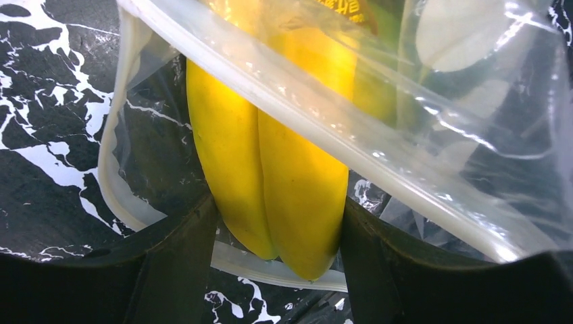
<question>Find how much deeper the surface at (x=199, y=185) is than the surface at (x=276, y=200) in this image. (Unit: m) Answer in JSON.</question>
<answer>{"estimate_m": 0.061}</answer>
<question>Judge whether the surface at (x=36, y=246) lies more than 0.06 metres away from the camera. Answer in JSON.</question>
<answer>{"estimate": true}</answer>
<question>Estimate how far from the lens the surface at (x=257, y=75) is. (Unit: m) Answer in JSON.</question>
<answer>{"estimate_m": 0.089}</answer>
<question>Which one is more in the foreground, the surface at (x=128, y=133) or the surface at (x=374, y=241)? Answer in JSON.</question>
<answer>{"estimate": "surface at (x=374, y=241)"}</answer>
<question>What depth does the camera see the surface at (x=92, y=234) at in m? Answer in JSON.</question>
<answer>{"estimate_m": 0.155}</answer>
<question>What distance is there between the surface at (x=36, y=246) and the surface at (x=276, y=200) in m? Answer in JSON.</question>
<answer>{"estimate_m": 0.129}</answer>
